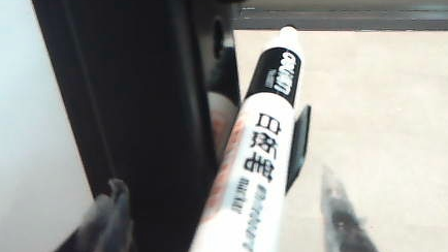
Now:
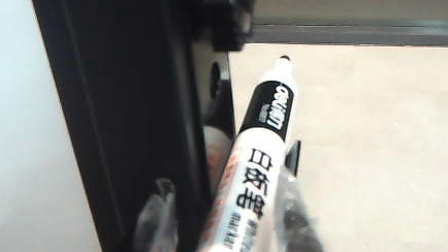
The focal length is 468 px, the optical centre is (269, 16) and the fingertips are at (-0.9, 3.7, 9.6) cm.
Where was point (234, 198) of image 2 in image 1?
[241, 162]
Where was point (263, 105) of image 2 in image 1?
[270, 71]
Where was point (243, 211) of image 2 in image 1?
[251, 175]
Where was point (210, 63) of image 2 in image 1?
[212, 20]
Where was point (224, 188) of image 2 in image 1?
[231, 153]
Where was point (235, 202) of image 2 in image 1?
[243, 167]
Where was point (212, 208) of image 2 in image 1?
[218, 173]
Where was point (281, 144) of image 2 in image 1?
[290, 109]
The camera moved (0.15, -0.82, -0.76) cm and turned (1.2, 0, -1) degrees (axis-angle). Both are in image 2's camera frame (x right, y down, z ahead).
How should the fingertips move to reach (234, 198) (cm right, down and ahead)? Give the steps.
Match in image 1: (241, 162)
Lens distortion: small
Corrected for the turn = (241, 162) rotated by (-1.2, 0, 1) degrees = (238, 172)
Disparity in y = 172 - 198 = -26 px
Pixels from centre = 172 - 16 = 156 px
Depth = (focal length * move down - pixels from centre * move ahead) / disparity = (468 * (-0.82) - 156 * (-0.76)) / (-26) = (-383.76 - (-118.56)) / (-26) = -265.2 / (-26) = 10.2 cm
Right of the camera = (x - centre x) * depth / focal length = (234 - 269) * 10.2 / 468 = -0.8 cm
Down from the camera = (y - centre y) * depth / focal length = (198 - 16) * 10.2 / 468 = 4.0 cm
From the fingertips = (right, down, depth) - fingertips = (-0.8, 4.0, 10.2) - (-0.9, 3.7, 9.6) = (0.1, 0.3, 0.6) cm
If I closed now, would that point be between the fingertips? yes
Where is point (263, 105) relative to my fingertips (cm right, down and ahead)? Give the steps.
Match in image 1: (270, 71)
Lens distortion: small
Corrected for the turn = (270, 71) rotated by (-1.2, 0, 1) degrees = (269, 81)
Disparity in y = 81 - 105 = -24 px
Pixels from centre = 81 - 16 = 65 px
Depth = (focal length * move down - pixels from centre * move ahead) / disparity = (468 * (-0.82) - 65 * (-0.76)) / (-24) = (-383.76 - (-49.4)) / (-24) = -334.36 / (-24) = 13.9 cm
Right of the camera = (x - centre x) * depth / focal length = (263 - 269) * 13.9 / 468 = -0.2 cm
Down from the camera = (y - centre y) * depth / focal length = (105 - 16) * 13.9 / 468 = 2.6 cm
From the fingertips = (right, down, depth) - fingertips = (-0.2, 2.6, 13.9) - (-0.9, 3.7, 9.6) = (0.7, -1.1, 4.3) cm
If I closed now, would that point be between the fingertips? no
